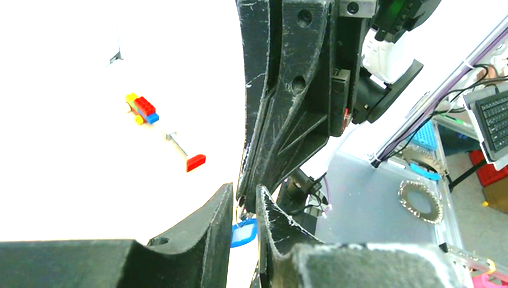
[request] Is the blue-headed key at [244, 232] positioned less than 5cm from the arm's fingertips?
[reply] yes
